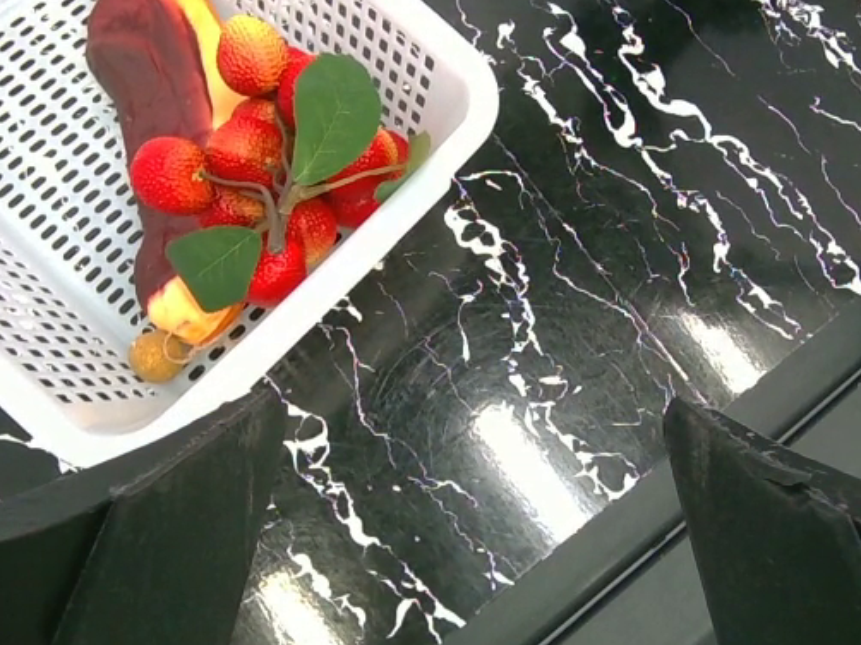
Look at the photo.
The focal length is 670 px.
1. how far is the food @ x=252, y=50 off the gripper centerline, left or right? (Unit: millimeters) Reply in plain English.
Measured sideways from the fingers, the position of the food @ x=252, y=50 is 112 millimeters left.
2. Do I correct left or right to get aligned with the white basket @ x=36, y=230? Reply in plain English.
The white basket @ x=36, y=230 lies to the gripper's left.
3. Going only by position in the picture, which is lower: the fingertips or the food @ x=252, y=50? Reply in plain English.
In the picture, the fingertips appear lower than the food @ x=252, y=50.
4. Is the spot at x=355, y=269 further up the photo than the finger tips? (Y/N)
Y.
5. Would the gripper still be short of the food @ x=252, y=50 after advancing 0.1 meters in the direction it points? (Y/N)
Y.
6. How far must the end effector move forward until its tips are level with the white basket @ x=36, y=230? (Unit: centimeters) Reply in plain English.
The remaining forward travel before the fingers are even with the white basket @ x=36, y=230 is 20.8 centimeters.
